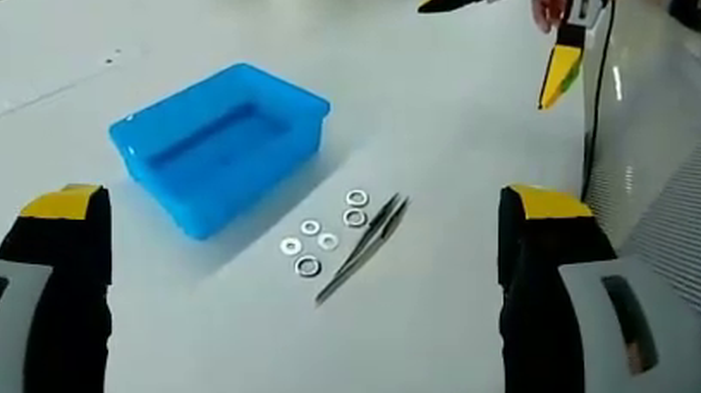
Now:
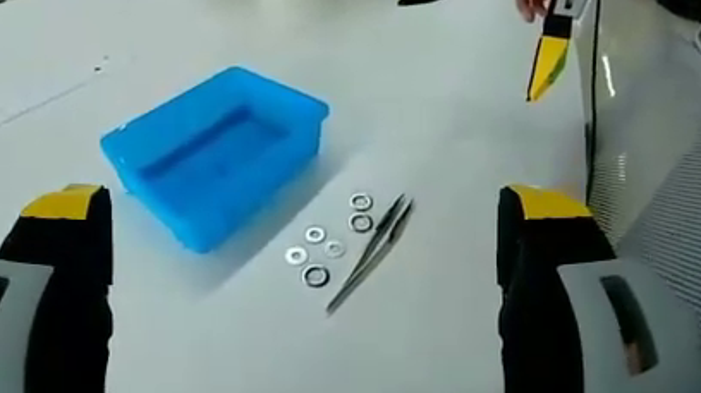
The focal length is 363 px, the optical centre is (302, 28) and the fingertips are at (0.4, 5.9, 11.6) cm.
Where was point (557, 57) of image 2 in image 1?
[570, 66]
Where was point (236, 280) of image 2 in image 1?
[232, 268]
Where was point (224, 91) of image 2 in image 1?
[230, 86]
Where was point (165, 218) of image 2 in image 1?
[168, 205]
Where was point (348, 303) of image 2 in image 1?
[339, 294]
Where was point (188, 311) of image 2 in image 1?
[185, 299]
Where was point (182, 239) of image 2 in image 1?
[183, 225]
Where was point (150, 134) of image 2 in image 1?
[157, 125]
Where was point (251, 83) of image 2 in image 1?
[257, 79]
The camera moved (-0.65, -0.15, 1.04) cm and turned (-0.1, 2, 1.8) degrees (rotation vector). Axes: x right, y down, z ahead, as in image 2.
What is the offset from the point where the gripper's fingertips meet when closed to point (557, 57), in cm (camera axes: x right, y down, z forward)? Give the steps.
Same point in image 1: (570, 66)
Lens distortion: too large to triangulate
Depth ≈ 22.4 cm
Right of the camera ≈ 19.3 cm
Down from the camera ≈ 2.2 cm
Offset = (right, down, depth) - fingertips = (19.3, 2.2, 22.4) - (0.4, 5.9, 11.6) = (18.9, -3.7, 10.8) cm
Between the fingers? no
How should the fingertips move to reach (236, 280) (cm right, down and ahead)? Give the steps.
Same point in image 1: (232, 268)
Lens distortion: too large to triangulate
Depth ≈ 20.2 cm
Right of the camera ≈ -4.5 cm
Down from the camera ≈ 17.3 cm
Offset = (right, down, depth) - fingertips = (-4.5, 17.3, 20.2) - (0.4, 5.9, 11.6) = (-4.9, 11.4, 8.6) cm
Between the fingers? no
